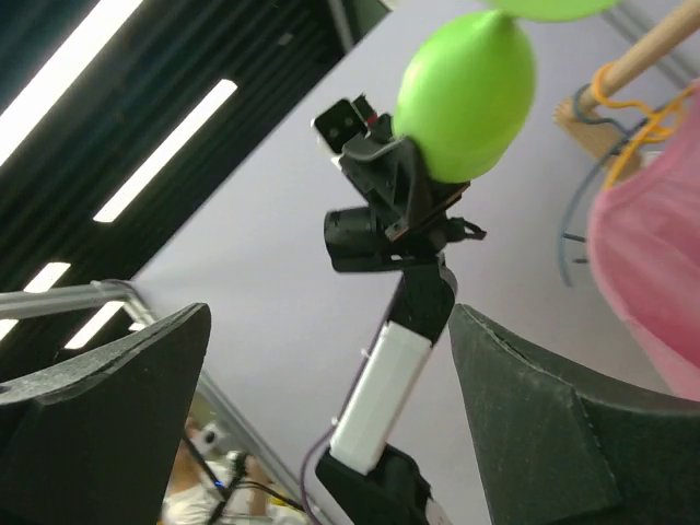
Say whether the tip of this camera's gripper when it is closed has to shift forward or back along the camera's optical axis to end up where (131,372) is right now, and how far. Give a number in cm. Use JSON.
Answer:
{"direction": "back", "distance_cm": 5.2}

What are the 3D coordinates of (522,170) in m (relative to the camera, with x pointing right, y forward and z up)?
(0.316, 0.763, 0.161)

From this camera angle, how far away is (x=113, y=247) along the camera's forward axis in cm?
295.0

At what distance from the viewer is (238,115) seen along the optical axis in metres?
2.979

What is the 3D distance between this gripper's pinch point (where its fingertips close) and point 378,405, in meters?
0.336

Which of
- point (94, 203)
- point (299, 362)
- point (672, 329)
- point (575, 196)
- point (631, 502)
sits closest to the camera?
point (631, 502)

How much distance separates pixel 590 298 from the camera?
749 millimetres

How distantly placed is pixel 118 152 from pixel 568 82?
235.2 cm

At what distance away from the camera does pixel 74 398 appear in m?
0.077

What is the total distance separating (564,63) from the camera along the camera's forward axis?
2.451ft

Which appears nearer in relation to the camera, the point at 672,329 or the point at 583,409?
the point at 583,409

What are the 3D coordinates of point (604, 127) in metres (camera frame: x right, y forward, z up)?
(0.375, 0.614, 0.193)

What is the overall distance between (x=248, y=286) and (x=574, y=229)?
61.8cm

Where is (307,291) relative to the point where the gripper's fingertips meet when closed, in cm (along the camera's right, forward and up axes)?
(-7.0, 68.5, -4.3)

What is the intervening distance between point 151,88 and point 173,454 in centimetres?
251.0

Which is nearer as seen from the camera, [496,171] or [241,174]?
[496,171]

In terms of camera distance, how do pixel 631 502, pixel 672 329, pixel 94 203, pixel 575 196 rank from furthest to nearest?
pixel 94 203 → pixel 575 196 → pixel 672 329 → pixel 631 502

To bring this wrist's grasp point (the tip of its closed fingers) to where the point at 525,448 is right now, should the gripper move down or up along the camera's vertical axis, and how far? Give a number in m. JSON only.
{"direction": "down", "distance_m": 0.021}

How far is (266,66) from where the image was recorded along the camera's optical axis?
2814mm

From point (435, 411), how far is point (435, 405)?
1.2cm

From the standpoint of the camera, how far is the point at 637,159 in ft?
1.996

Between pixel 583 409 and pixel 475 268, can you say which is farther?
pixel 475 268

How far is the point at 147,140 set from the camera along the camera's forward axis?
2474 mm

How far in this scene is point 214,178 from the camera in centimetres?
334.3

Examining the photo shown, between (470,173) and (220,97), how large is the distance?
2721mm

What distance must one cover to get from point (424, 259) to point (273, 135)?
538 millimetres

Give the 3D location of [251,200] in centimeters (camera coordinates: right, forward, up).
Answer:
(-19.1, 84.8, 11.7)
